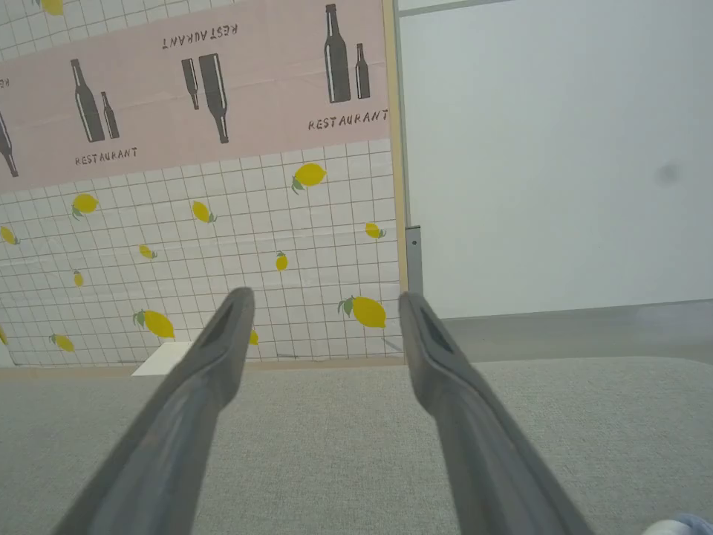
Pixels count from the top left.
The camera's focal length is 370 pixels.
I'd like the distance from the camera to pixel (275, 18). 74.1 centimeters
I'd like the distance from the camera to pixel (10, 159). 83.6 centimeters
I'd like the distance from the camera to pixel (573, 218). 104.4 centimeters
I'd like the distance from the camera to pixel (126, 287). 95.3 centimeters
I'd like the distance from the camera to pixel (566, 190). 102.1 centimeters
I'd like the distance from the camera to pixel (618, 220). 104.3 centimeters
